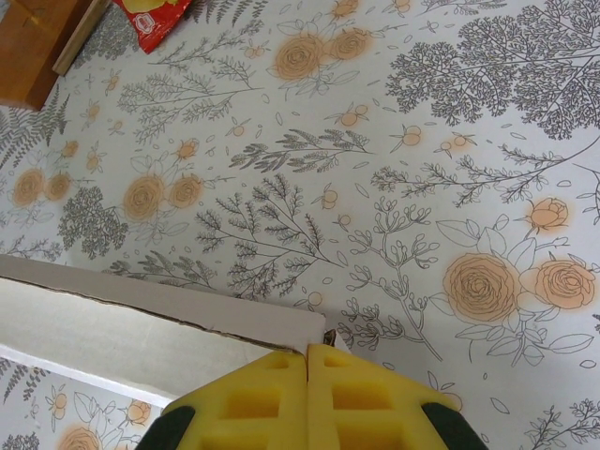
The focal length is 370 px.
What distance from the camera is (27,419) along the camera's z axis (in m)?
0.276

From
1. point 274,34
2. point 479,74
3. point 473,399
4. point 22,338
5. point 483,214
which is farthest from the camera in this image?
point 274,34

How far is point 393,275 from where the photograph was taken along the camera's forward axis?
0.223 metres

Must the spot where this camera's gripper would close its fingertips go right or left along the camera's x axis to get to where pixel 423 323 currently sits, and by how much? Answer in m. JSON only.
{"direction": "right", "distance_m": 0.068}

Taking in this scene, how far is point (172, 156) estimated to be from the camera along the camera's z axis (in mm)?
308

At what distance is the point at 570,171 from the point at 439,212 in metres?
0.076

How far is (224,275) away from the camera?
25.9 centimetres

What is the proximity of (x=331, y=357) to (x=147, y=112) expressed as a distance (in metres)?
0.321

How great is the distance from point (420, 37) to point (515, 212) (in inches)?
5.74

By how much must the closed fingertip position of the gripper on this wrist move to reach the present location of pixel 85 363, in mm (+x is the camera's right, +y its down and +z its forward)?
(-68, 7, 18)

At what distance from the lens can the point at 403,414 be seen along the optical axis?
6.1 cm

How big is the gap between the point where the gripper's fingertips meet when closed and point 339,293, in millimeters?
138

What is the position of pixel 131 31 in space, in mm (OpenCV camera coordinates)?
(-179, -202, 379)

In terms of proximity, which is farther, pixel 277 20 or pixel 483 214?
pixel 277 20

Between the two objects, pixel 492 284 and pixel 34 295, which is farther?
pixel 492 284

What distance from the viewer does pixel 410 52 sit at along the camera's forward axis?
265mm

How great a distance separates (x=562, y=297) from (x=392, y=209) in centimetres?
10.3

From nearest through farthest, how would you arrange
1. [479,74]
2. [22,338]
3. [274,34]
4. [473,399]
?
1. [22,338]
2. [473,399]
3. [479,74]
4. [274,34]

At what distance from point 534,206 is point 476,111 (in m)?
0.072

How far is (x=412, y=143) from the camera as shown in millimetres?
244

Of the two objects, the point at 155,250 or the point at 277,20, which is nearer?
the point at 155,250

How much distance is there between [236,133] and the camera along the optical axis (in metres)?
0.294

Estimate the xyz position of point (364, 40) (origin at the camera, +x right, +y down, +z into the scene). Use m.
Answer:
(0.048, -0.142, 0.281)

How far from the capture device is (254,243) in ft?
0.851

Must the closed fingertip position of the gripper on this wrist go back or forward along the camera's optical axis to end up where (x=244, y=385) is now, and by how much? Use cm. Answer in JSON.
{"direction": "back", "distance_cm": 2.2}

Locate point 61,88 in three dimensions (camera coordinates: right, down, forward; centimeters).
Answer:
(-25.9, -14.6, 38.8)

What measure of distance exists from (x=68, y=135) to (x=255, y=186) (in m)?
0.225
